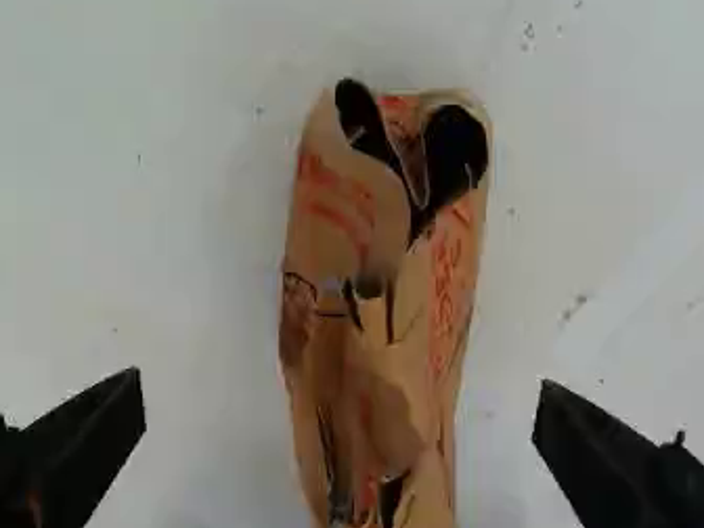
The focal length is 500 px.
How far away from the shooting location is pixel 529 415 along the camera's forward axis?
594mm

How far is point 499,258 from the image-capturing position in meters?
0.534

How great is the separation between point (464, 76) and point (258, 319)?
321mm

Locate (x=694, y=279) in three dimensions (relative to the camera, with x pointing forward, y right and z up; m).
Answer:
(0.545, 0.366, -0.017)

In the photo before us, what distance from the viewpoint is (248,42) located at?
458 millimetres

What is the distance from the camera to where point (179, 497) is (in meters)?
0.611

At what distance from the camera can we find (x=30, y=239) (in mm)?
505

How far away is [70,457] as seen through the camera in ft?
0.430

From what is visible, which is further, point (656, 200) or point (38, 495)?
point (656, 200)

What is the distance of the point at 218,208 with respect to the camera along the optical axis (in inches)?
19.77

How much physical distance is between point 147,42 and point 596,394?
23.78 inches

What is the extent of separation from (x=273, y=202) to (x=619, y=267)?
0.370 metres

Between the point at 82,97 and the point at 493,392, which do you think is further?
the point at 493,392

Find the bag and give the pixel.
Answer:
[371,380]

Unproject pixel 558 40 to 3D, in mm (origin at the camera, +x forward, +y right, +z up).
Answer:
(469, 188, 204)

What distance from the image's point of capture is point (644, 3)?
46.1cm

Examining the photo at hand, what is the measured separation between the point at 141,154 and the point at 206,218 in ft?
0.284
